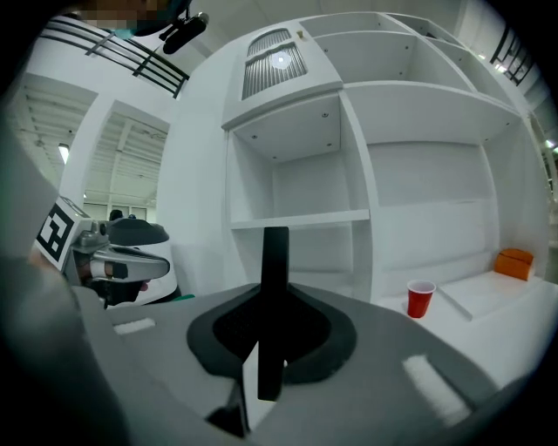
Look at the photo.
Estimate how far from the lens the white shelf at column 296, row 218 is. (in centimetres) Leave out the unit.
22.1
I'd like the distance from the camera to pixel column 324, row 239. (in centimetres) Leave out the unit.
43.5
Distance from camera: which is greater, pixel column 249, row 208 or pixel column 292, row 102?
pixel column 249, row 208
